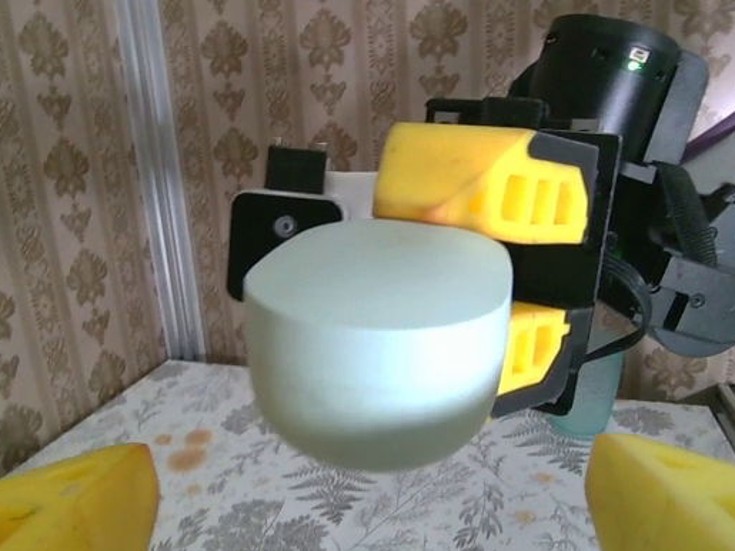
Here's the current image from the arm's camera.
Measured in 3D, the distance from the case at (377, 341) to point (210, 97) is 755 millimeters.
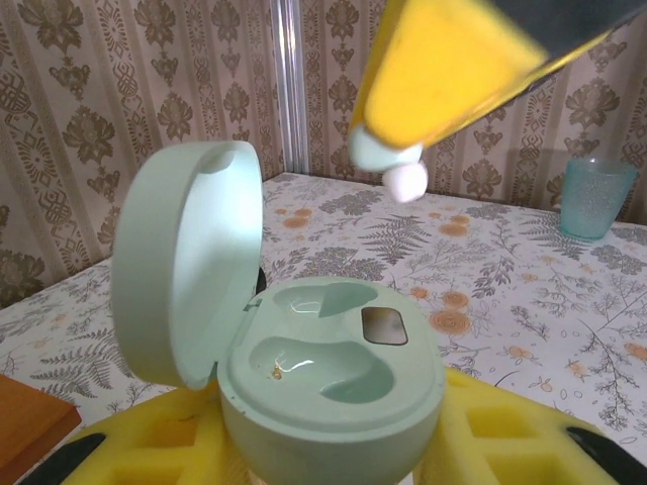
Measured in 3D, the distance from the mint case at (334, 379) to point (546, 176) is 708 millimeters.
